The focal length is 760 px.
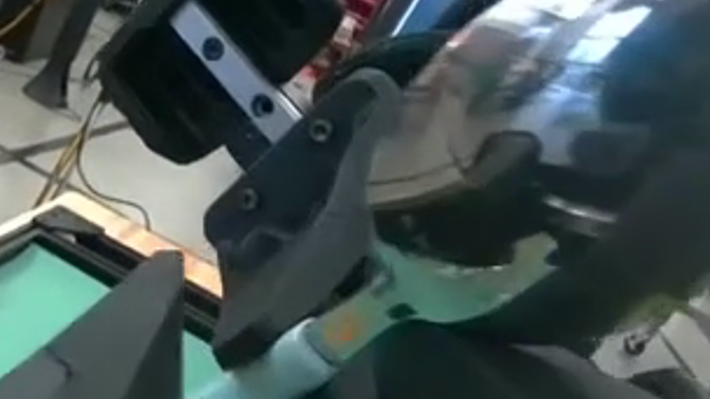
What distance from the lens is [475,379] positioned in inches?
3.00

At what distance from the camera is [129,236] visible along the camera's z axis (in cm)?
81.5

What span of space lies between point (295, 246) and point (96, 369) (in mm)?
74

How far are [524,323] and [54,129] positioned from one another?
3.62m

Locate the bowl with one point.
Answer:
(624, 122)

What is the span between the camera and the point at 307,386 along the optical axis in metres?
0.12

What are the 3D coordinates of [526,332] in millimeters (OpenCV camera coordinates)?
(19, 15, 91)

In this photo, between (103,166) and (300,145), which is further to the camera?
(103,166)

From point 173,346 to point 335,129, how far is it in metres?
0.09

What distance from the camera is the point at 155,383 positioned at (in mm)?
75

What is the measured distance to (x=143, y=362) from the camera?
7.0 cm

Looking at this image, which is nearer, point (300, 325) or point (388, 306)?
point (388, 306)

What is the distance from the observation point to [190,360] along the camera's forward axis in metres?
0.67

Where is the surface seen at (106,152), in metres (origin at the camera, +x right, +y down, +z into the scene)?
(-1.159, -0.215, 3.404)

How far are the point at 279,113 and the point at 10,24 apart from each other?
4250mm

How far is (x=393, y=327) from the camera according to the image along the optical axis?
0.10 m

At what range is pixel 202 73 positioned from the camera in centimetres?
19.8

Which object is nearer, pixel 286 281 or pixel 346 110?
pixel 286 281
